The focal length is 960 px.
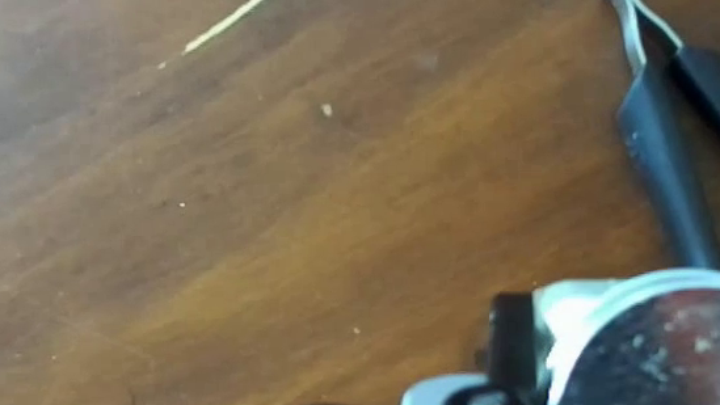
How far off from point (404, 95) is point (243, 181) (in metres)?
0.05

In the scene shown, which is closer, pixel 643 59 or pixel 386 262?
pixel 643 59

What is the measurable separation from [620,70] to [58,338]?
166 millimetres

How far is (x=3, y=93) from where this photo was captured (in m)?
0.27

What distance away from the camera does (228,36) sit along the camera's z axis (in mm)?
261

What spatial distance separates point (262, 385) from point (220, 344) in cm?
1.6

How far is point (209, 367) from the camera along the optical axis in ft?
0.86

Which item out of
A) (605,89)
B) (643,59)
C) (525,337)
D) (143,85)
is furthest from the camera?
(143,85)

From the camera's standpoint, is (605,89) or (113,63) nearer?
(605,89)

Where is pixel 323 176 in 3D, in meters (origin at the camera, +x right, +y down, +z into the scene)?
(-0.009, -0.007, 0.257)

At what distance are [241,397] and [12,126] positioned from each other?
9.5 centimetres

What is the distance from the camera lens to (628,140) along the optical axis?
23.0cm

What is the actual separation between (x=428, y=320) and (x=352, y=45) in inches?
2.95

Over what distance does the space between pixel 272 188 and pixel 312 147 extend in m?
0.01

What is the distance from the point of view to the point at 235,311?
262 mm

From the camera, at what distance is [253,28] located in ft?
0.85

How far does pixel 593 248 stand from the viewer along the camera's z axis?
24.5 cm

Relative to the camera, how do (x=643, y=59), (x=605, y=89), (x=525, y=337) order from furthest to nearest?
(x=605, y=89), (x=643, y=59), (x=525, y=337)

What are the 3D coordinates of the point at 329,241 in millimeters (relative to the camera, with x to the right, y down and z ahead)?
(-8, 11, 257)

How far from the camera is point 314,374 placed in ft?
0.85

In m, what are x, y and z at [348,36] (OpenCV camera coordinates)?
(-0.003, -0.043, 0.255)

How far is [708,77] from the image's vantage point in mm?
217
